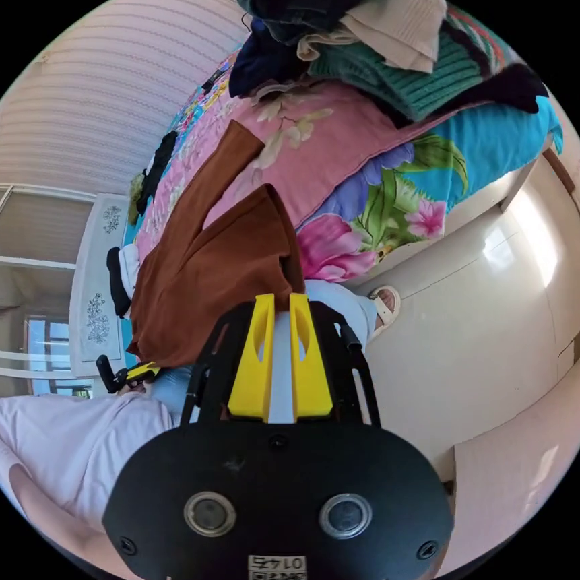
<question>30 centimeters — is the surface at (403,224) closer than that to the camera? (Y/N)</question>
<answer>Y.</answer>
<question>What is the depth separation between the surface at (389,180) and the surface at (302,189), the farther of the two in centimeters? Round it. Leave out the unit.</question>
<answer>5</answer>
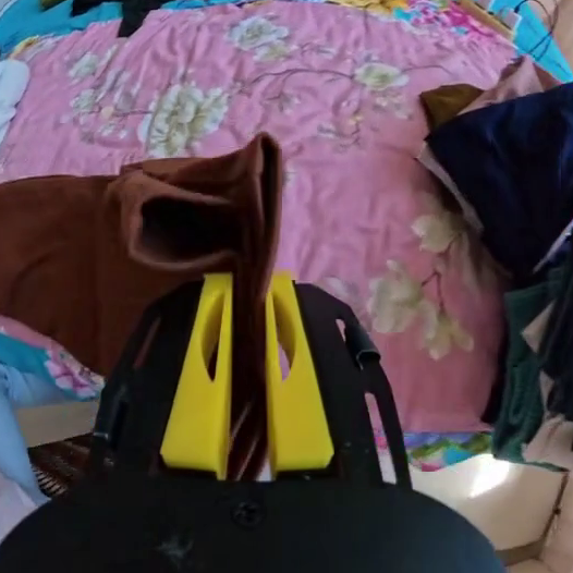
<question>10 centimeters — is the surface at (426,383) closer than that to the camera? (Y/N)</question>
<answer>N.</answer>
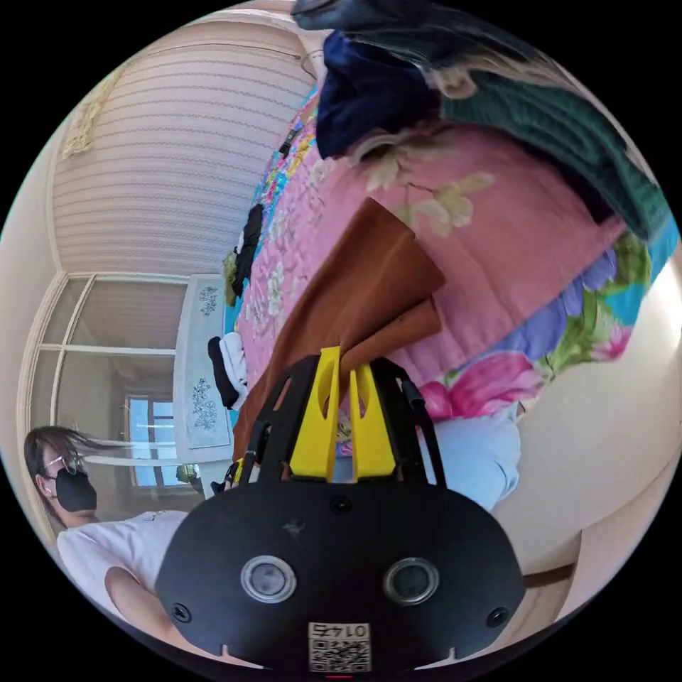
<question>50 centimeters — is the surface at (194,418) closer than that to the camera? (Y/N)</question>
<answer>N.</answer>
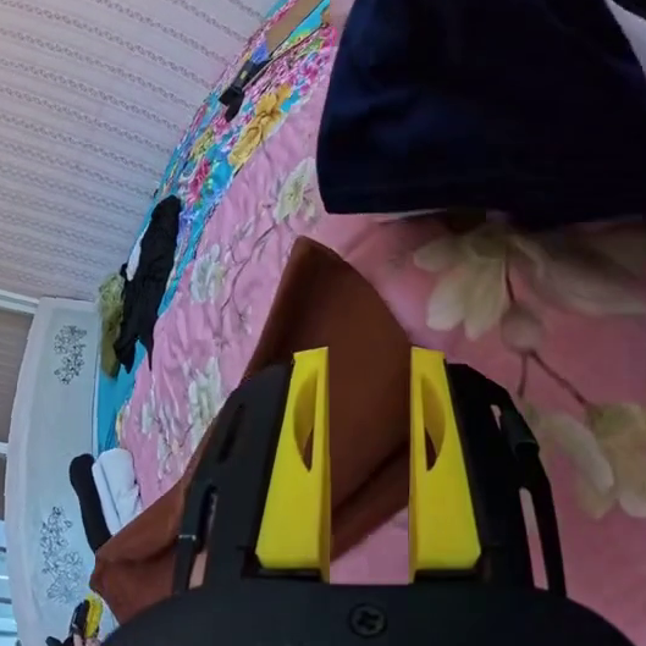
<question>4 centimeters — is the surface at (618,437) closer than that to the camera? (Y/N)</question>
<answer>N.</answer>
